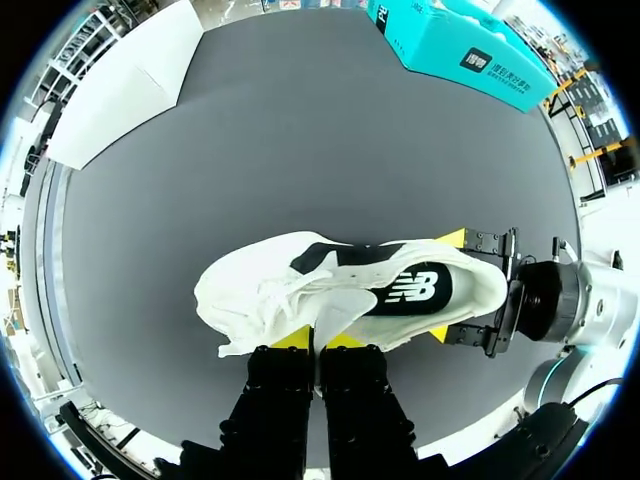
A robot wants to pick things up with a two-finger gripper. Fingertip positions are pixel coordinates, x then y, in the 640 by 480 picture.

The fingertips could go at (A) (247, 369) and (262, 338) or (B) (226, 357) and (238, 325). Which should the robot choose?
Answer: B

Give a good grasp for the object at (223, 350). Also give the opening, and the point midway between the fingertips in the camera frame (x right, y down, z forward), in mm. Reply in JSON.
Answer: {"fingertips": [[221, 329], [241, 354]], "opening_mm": 33, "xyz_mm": [-88, 99, 186]}

